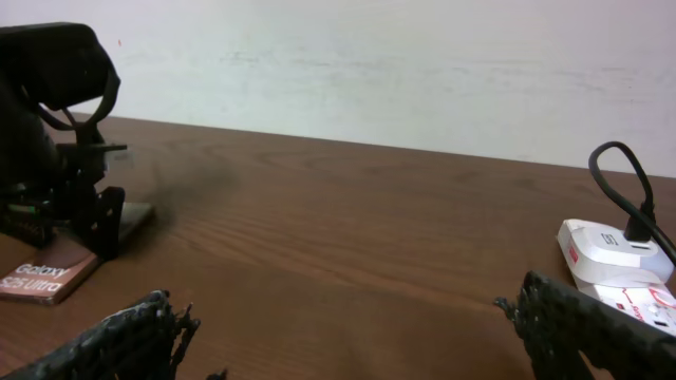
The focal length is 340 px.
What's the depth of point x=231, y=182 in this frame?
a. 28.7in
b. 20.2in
b.

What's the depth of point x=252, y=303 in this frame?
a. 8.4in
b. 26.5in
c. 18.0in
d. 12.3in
d.

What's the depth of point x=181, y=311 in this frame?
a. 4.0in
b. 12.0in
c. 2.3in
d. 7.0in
b.

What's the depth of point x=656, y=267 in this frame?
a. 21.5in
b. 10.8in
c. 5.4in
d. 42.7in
b.

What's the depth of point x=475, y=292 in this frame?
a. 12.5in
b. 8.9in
a.

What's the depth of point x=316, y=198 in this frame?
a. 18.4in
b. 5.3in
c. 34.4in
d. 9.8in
a.

